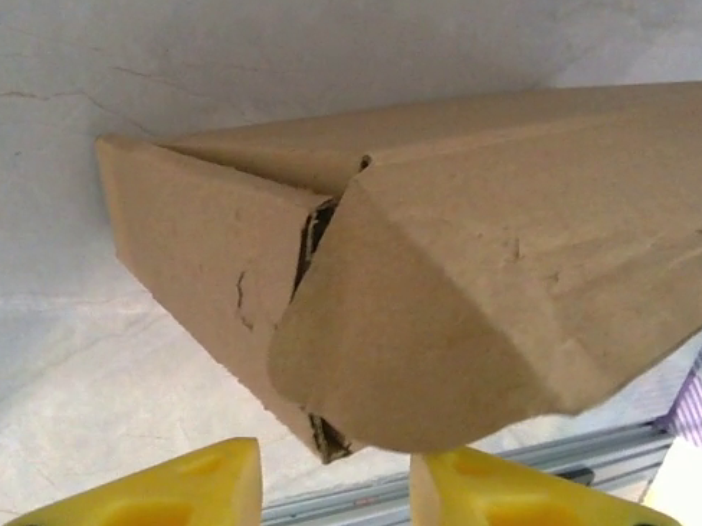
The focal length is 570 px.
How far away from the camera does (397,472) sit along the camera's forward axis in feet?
1.436

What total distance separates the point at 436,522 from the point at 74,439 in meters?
0.247

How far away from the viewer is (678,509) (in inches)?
31.06

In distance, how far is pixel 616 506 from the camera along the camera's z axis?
70mm

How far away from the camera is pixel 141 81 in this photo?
22.3cm

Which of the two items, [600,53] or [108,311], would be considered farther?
[600,53]

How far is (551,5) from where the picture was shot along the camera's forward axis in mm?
333

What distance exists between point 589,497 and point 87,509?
62 millimetres

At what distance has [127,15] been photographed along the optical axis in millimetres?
211

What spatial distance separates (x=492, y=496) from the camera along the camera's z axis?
72 millimetres

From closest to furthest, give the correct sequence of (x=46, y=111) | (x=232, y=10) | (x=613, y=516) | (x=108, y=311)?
(x=613, y=516), (x=46, y=111), (x=232, y=10), (x=108, y=311)

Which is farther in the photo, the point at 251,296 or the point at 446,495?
the point at 251,296

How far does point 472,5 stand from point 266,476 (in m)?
0.303

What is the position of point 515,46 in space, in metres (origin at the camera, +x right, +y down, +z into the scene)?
(0.096, -0.127, 0.331)

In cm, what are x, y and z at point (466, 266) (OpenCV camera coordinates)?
(1.6, 0.0, 7.9)

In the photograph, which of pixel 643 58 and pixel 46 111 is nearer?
pixel 46 111

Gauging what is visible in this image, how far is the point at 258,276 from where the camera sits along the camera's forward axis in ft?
0.369

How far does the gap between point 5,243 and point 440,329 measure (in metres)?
0.206

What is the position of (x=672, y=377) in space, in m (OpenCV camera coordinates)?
(0.389, 0.138, 0.693)

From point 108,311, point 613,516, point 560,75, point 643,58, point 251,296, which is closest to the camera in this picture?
point 613,516

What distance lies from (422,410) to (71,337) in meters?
0.217

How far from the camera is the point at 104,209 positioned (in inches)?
9.23

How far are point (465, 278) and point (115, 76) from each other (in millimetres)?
192
